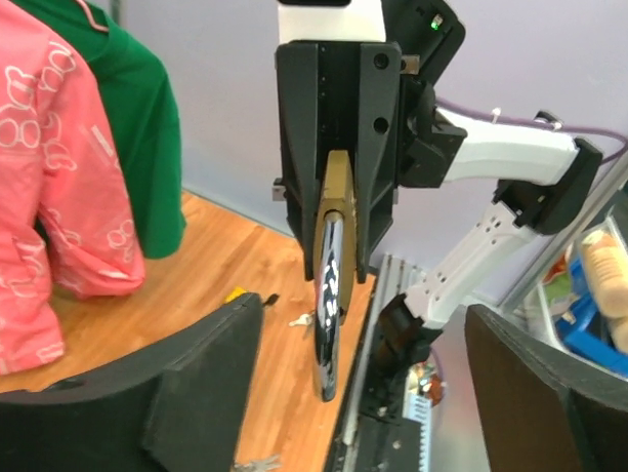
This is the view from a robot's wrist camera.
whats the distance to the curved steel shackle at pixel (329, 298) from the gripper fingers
1.5 cm.
